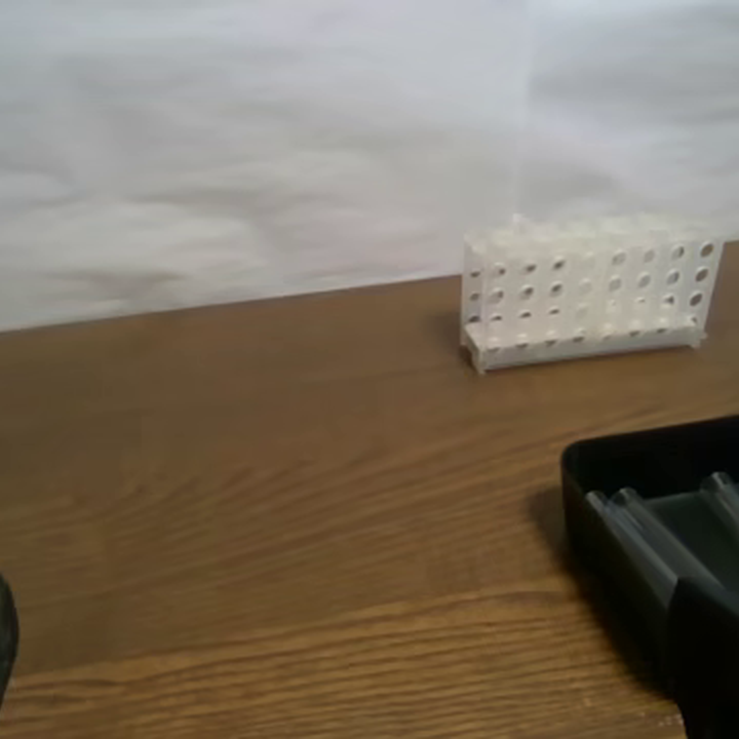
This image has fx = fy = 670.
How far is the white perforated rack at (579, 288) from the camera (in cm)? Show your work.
Real span ≈ 18.8 cm
Edges: (463, 296), (713, 288)
Span in the image = √((713 − 463)² + (296 − 288)²) = 250 px
Depth = focal length × real span / span in the image = 670 × 18.8 / 250 = 50.4 cm
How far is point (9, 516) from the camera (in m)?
0.384
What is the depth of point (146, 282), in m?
0.614
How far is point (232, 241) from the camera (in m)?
0.608
